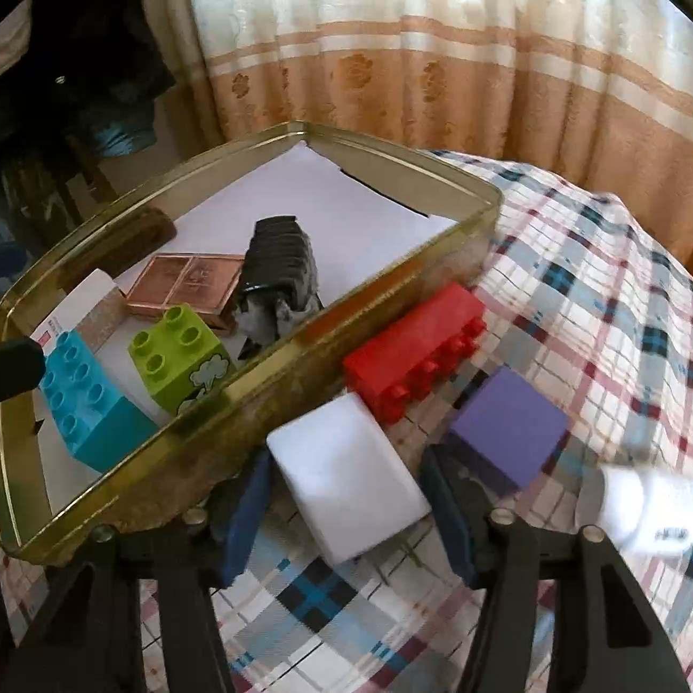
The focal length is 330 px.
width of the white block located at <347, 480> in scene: 4 centimeters
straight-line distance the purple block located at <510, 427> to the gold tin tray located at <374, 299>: 7 centimeters
